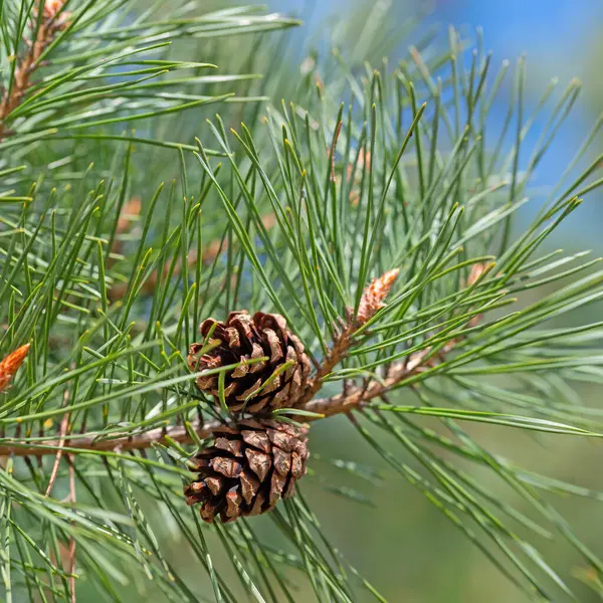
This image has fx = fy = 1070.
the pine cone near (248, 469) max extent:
4.2 centimeters
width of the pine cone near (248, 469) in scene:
2.9 centimeters
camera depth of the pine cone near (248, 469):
32.2 centimeters
